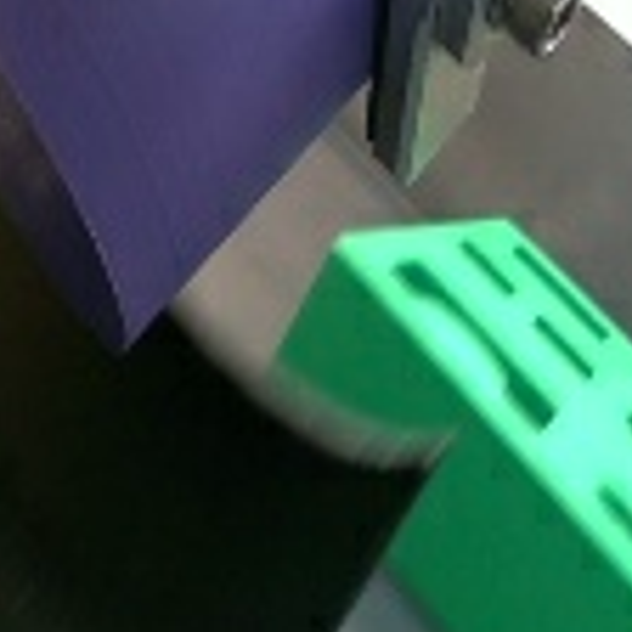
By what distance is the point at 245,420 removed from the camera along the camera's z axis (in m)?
0.167

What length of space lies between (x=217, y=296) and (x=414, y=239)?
7.7 cm

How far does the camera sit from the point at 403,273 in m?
0.321

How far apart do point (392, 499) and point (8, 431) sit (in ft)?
0.292

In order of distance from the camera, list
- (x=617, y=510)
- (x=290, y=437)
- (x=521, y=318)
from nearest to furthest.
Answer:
1. (x=290, y=437)
2. (x=617, y=510)
3. (x=521, y=318)

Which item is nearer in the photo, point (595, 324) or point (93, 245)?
point (93, 245)

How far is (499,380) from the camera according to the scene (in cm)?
28.7

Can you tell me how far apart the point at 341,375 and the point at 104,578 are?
0.117m

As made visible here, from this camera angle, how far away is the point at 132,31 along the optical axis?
101mm

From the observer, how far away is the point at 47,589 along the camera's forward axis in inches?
7.00

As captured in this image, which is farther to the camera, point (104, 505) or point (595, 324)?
point (595, 324)

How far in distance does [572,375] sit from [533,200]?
0.232 m

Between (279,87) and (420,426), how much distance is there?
0.561 ft

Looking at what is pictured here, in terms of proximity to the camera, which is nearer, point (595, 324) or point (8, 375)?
point (8, 375)

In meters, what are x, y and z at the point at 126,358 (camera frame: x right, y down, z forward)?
(-0.038, 0.006, 0.178)

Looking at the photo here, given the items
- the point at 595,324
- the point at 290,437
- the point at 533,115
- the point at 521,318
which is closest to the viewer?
the point at 290,437

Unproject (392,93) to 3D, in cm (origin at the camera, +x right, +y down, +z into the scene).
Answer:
(1.1, -2.4, 12.3)

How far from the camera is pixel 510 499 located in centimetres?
26.5

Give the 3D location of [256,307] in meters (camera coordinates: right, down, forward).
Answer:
(-0.023, -0.003, 0.345)

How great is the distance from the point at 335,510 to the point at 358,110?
471mm

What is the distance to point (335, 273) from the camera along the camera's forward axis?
0.931 feet

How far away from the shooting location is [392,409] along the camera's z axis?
279 mm

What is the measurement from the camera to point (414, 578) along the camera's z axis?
0.279m
